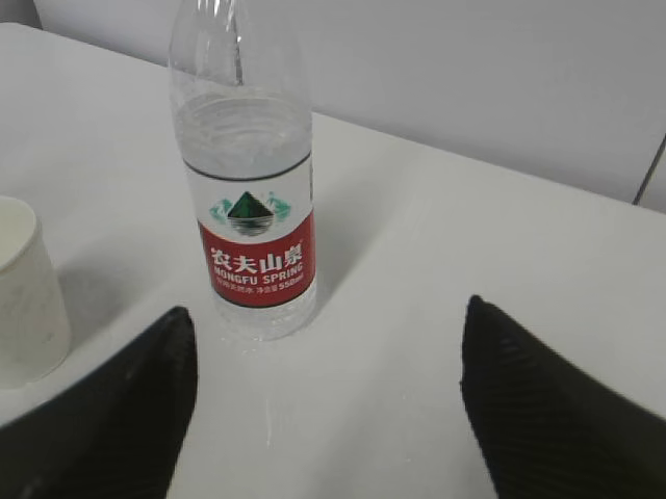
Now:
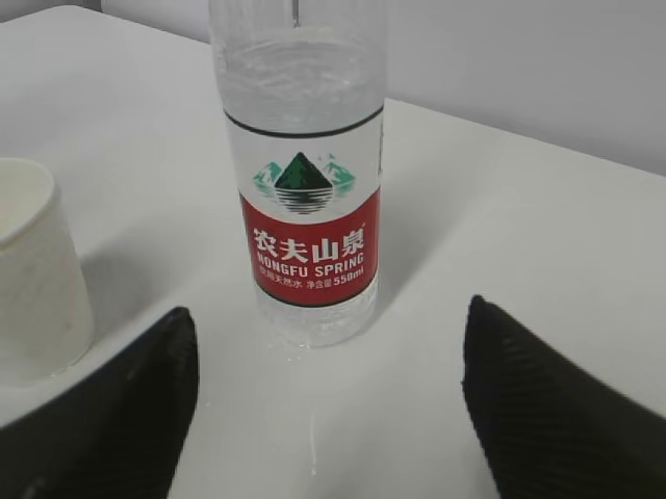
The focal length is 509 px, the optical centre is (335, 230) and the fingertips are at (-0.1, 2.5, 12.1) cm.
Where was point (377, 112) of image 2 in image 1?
[306, 158]
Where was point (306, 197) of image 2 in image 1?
[253, 223]
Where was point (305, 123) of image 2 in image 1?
[250, 169]
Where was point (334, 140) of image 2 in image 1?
[273, 181]
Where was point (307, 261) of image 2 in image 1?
[256, 272]
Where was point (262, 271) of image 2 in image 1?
[219, 281]
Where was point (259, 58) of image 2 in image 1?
[210, 116]
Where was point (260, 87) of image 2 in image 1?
[212, 141]
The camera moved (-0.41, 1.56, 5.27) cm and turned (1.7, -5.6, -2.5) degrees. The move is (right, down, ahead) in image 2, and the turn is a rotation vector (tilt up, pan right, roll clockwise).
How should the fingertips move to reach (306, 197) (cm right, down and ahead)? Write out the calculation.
Match in image 1: (253, 223)
Lens distortion: small
Corrected for the turn = (253, 223) rotated by (-1.7, 5.6, 2.5) degrees = (303, 236)
Disparity in y = 236 - 197 = 39 px
Pixels from centre = 236 - 230 = 6 px
Depth = (focal length * move down - pixels from centre * move ahead) / disparity = (509 * 1.56 - 6 * 5.27) / 39 = (794.04 - 31.62) / 39 = 762.42 / 39 = 19.5 cm
Right of the camera = (x - centre x) * depth / focal length = (306 - 335) * 19.5 / 509 = -1.1 cm
Down from the camera = (y - centre y) * depth / focal length = (197 - 230) * 19.5 / 509 = -1.3 cm
From the fingertips = (right, down, depth) - fingertips = (-1.1, -1.3, 19.5) - (-0.1, 2.5, 12.1) = (-1.0, -3.8, 7.4) cm
Between the fingers? no
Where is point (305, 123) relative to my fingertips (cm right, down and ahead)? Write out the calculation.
Match in image 1: (250, 169)
Lens distortion: small
Corrected for the turn = (250, 169) rotated by (-1.7, 5.6, 2.5) degrees = (303, 182)
Disparity in y = 182 - 123 = 59 px
Pixels from centre = 182 - 230 = -48 px
Depth = (focal length * move down - pixels from centre * move ahead) / disparity = (509 * 1.56 - (-48) * 5.27) / 59 = (794.04 - (-252.96)) / 59 = 1047 / 59 = 17.7 cm
Right of the camera = (x - centre x) * depth / focal length = (305 - 335) * 17.7 / 509 = -1.0 cm
Down from the camera = (y - centre y) * depth / focal length = (123 - 230) * 17.7 / 509 = -3.7 cm
From the fingertips = (right, down, depth) - fingertips = (-1.0, -3.7, 17.7) - (-0.1, 2.5, 12.1) = (-0.9, -6.2, 5.6) cm
Between the fingers? no
